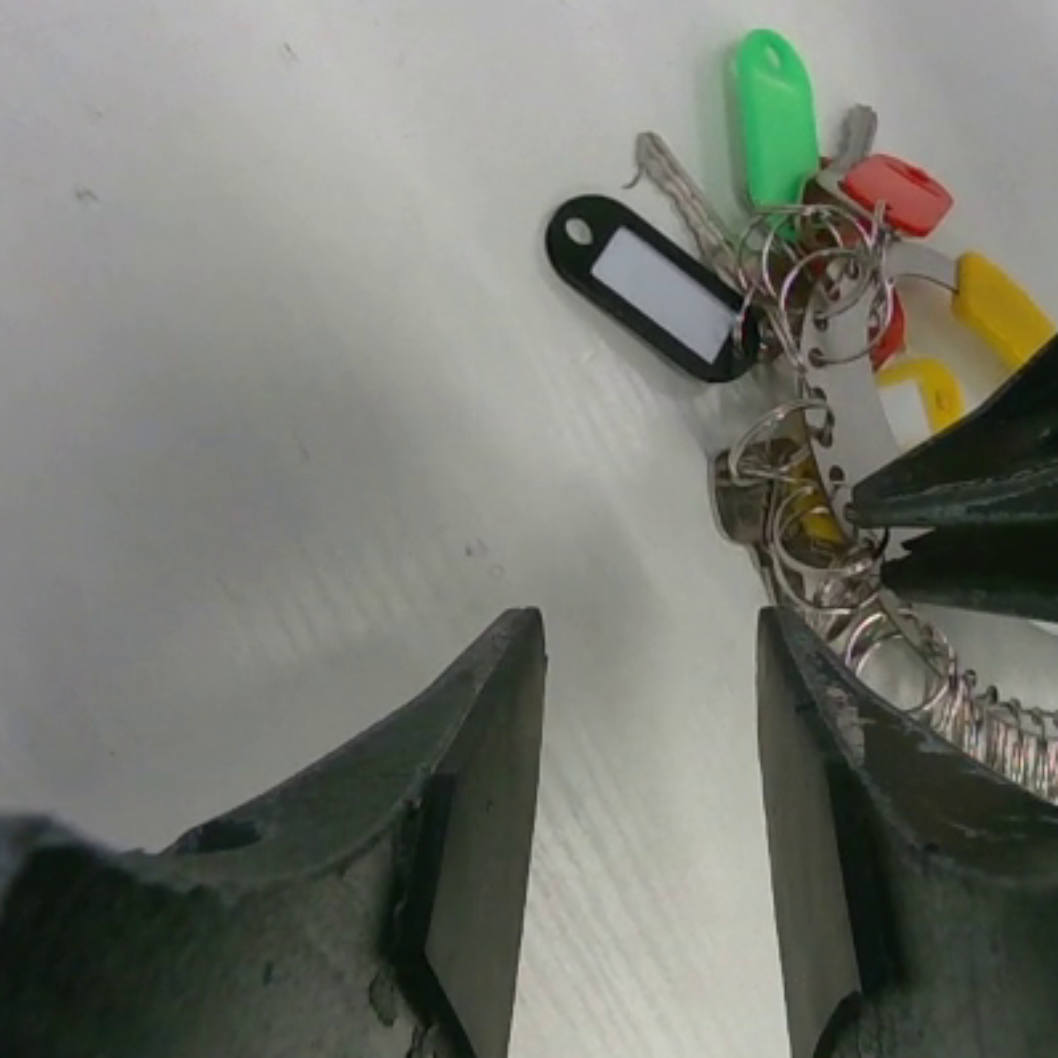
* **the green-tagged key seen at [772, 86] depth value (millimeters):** 219
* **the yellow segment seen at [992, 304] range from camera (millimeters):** 237
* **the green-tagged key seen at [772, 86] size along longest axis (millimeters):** 38
